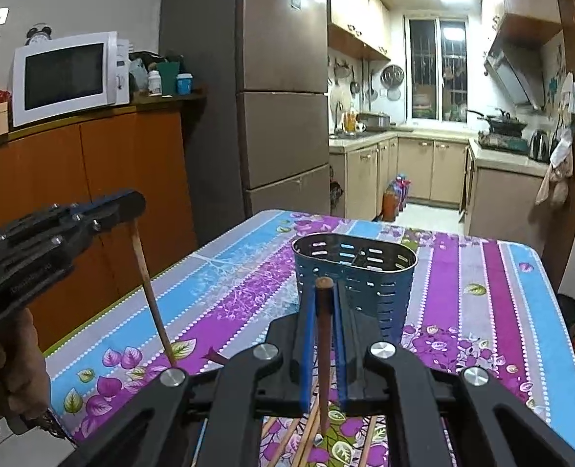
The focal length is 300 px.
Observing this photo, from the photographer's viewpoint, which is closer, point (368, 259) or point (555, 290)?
point (368, 259)

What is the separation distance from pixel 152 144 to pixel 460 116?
11.024 feet

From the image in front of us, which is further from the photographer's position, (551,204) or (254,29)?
(551,204)

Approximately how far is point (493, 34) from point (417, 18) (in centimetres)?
170.3

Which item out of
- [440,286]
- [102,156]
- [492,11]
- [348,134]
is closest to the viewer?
[440,286]

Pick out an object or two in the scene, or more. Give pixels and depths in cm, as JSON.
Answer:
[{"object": "blue perforated metal utensil holder", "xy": [362, 285], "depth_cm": 32.1}]

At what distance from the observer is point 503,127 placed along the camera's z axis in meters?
1.657

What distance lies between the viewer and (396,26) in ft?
9.081

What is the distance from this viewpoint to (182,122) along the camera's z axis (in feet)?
3.856

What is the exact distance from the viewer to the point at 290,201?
124.3cm

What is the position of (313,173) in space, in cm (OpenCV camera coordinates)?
(11.7, -27.2, 134.4)

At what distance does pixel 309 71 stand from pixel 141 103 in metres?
0.715

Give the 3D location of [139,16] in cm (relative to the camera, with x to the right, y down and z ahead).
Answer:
(-74.4, -99.4, 100.9)

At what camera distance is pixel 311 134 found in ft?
4.164

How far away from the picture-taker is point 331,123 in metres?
2.688

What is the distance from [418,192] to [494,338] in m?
2.976

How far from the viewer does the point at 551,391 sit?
0.227m

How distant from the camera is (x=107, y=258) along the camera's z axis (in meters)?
0.867
